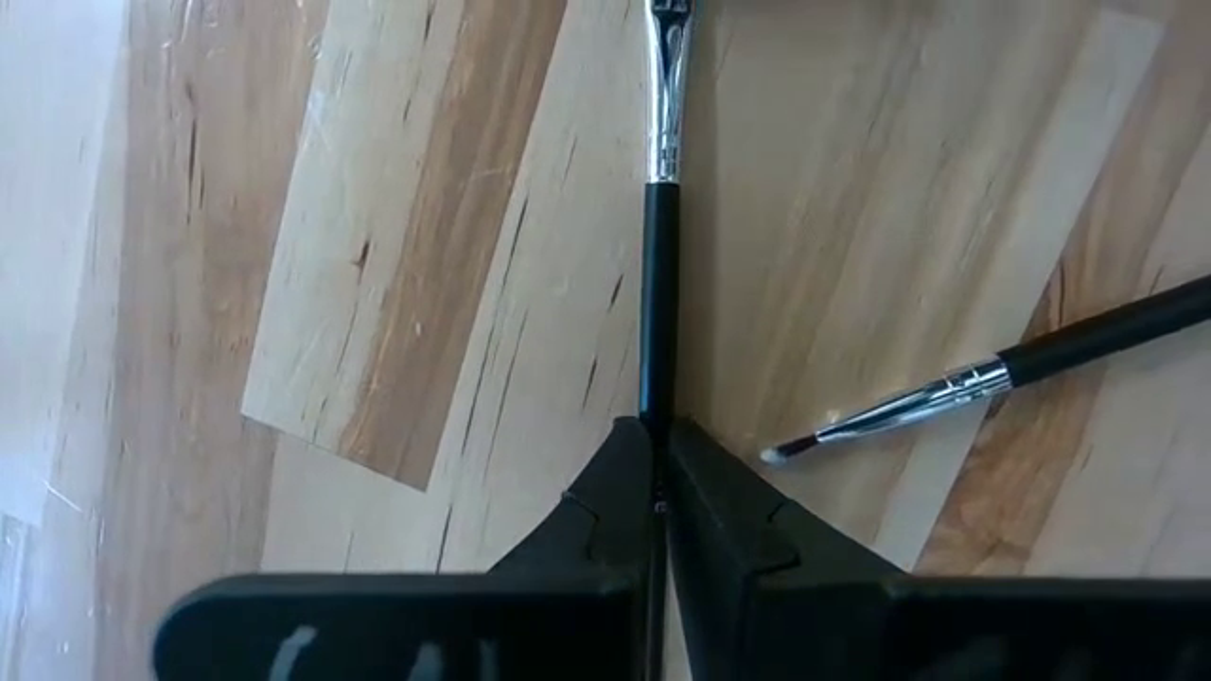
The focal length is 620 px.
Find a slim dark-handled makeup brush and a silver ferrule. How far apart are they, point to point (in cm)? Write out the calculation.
Slim dark-handled makeup brush: at (1170, 311), depth ≈ 8.7 cm
Silver ferrule: at (981, 379), depth ≈ 9.3 cm
Gap across the image ≈ 2.6 cm
Depth gap = 9.3 - 8.7 = 0.6 cm
Straight-line distance = sqrt(gap across the image^2 + depth gap^2) = sqrt(2.6^2 + 0.6^2) = 2.7 cm
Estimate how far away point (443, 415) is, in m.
0.11
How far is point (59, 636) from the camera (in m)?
0.14
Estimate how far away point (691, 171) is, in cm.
9.9
